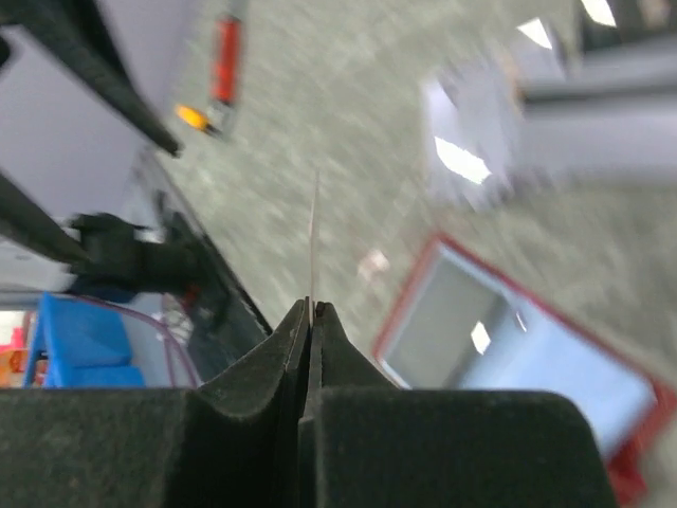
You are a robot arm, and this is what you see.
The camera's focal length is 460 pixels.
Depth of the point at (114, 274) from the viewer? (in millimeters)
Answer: About 465 mm
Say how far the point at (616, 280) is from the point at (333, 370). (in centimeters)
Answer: About 19.9 cm
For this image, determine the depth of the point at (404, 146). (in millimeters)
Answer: About 338 mm
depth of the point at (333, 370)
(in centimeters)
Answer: About 8.7 cm
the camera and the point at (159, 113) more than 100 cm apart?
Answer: No
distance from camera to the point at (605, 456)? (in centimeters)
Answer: About 21.9 cm
